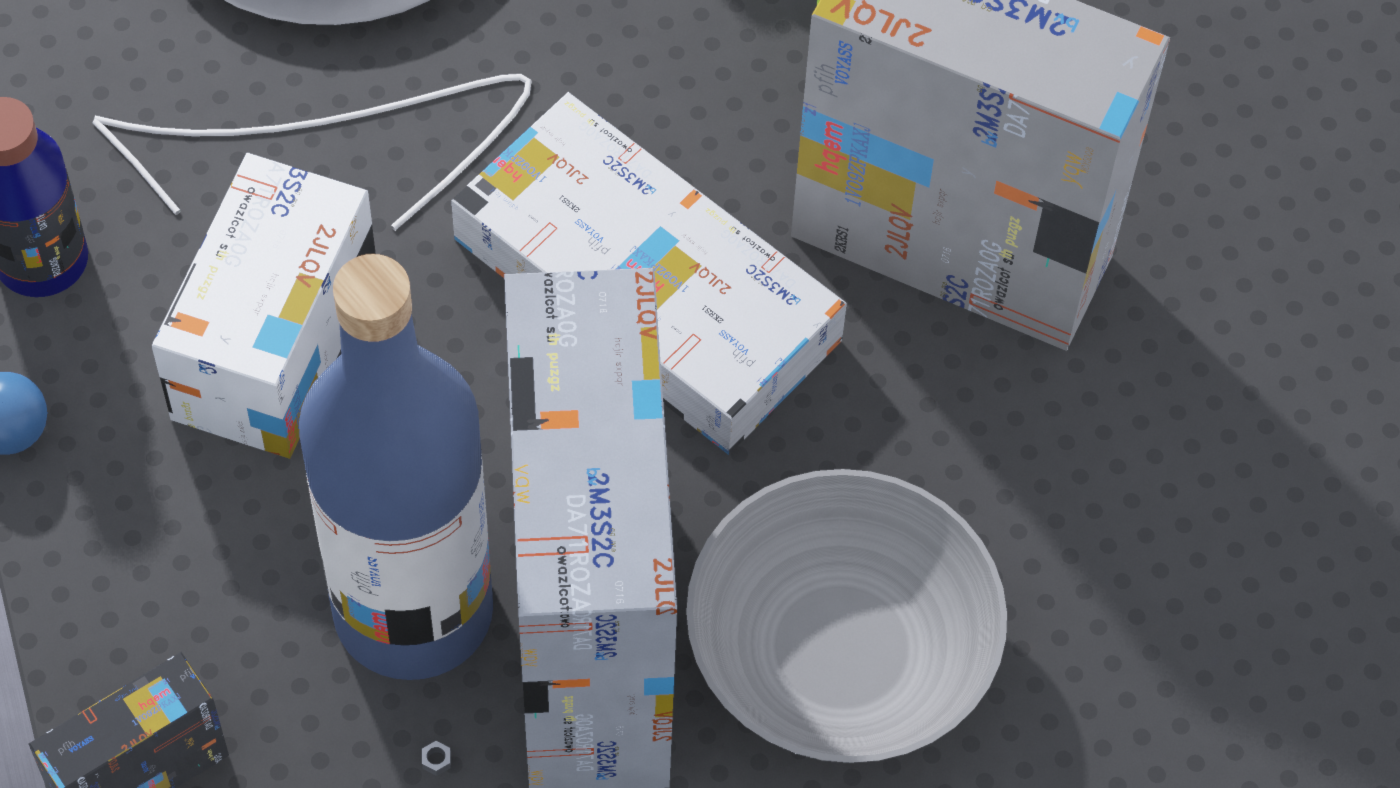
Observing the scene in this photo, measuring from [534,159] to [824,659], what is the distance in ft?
0.957

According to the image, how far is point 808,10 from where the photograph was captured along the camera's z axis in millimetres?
1706

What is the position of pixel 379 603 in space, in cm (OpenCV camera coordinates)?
(-14.3, 9.3, 144.8)

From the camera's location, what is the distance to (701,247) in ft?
5.220

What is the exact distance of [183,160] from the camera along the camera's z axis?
165.4cm

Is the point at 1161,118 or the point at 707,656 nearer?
the point at 707,656

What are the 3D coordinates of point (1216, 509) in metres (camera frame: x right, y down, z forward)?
(0.250, 0.056, 1.574)

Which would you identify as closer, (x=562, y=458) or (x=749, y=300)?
(x=562, y=458)

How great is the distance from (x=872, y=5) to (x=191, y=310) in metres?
0.349

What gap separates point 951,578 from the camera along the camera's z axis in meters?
1.530

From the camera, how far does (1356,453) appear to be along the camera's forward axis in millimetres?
1590

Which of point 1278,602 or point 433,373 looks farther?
point 1278,602

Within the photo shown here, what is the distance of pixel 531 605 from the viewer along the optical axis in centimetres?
132.2

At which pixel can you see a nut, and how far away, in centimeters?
(434, 749), 150.1 centimeters

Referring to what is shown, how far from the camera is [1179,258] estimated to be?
1.640 meters

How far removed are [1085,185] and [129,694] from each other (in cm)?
48.8

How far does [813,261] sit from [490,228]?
16.5 cm

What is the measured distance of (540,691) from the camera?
4.559 ft
